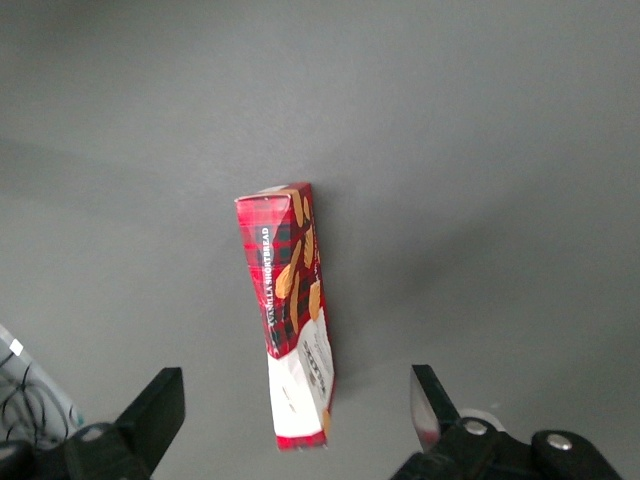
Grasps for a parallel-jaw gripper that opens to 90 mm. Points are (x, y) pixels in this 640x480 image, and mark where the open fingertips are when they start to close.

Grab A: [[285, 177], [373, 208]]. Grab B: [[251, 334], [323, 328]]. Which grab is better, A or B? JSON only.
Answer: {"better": "B", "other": "slips"}

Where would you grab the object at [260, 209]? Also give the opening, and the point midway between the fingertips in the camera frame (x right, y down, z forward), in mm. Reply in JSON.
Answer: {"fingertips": [[239, 288], [322, 271]], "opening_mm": 70, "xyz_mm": [-34, 28, 313]}

